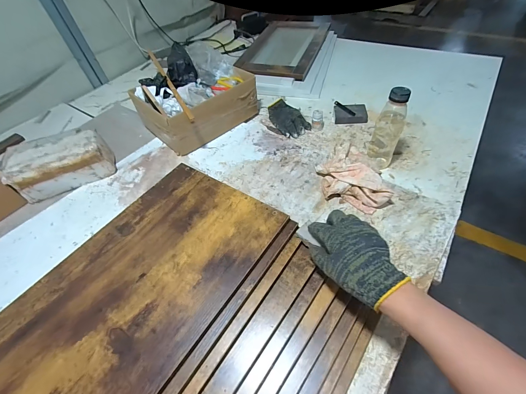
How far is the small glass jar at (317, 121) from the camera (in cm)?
77.6
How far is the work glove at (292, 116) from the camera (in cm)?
84.2
